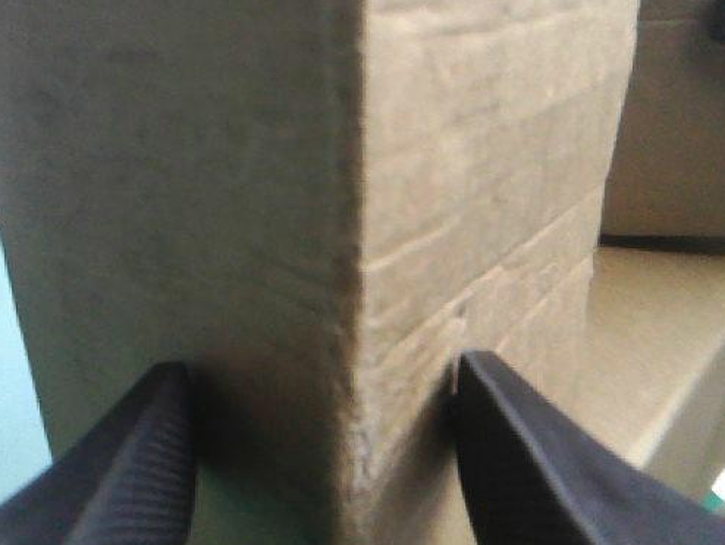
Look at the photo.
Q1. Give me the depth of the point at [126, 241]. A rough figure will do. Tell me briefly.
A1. That's 5 inches.

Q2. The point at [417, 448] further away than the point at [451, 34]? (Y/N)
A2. Y

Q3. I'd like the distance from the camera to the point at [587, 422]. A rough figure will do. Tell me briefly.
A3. Around 9 inches.

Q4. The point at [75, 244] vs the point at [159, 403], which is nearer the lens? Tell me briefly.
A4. The point at [159, 403] is the nearer one.

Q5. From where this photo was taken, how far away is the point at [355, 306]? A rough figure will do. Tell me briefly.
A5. Its depth is about 4 inches.

